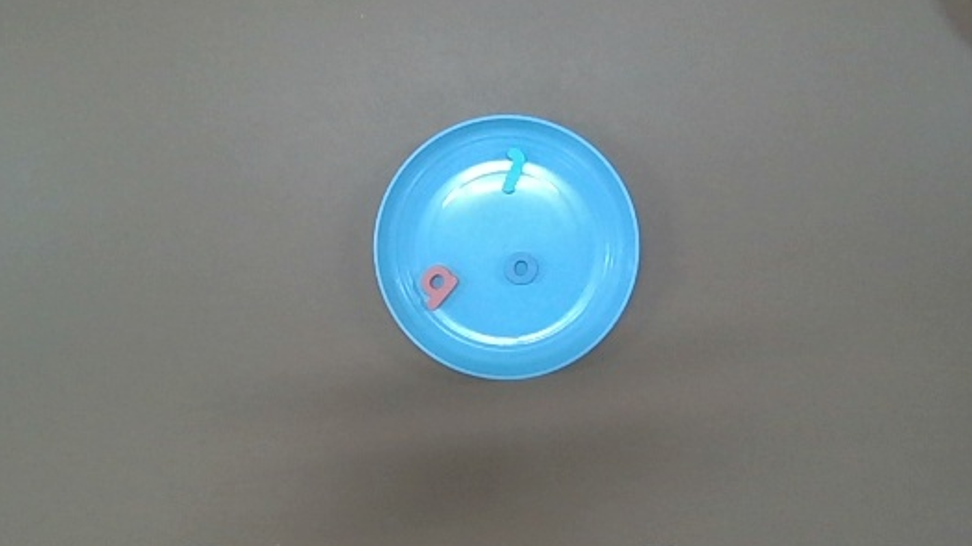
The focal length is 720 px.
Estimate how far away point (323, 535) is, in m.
0.591
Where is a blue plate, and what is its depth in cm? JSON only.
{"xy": [506, 239], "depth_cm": 55.3}
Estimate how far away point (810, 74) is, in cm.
53.8
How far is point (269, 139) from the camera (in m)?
0.554
